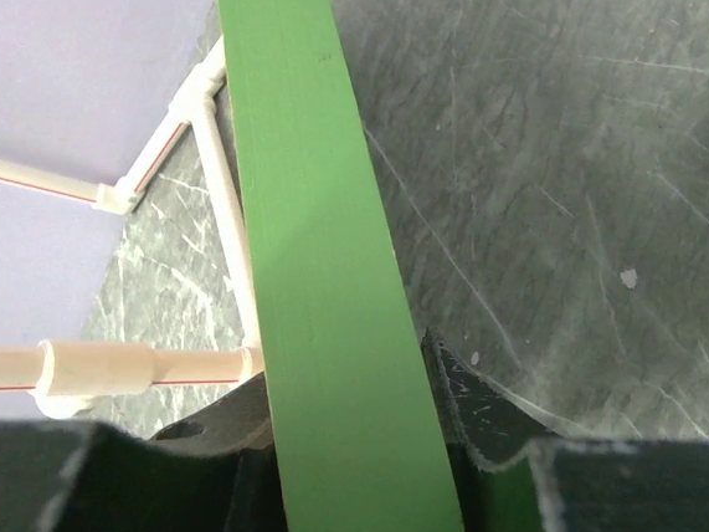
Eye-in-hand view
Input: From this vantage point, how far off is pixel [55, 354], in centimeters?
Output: The camera is 32.2 cm from pixel [55, 354].
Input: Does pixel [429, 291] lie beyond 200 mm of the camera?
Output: yes
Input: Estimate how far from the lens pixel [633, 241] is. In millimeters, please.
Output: Estimated at 278 mm.
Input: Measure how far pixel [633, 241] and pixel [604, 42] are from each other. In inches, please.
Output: It's about 5.0 in.
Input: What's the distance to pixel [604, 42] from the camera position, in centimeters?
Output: It's 31.1 cm away.
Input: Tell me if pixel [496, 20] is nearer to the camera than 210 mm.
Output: no
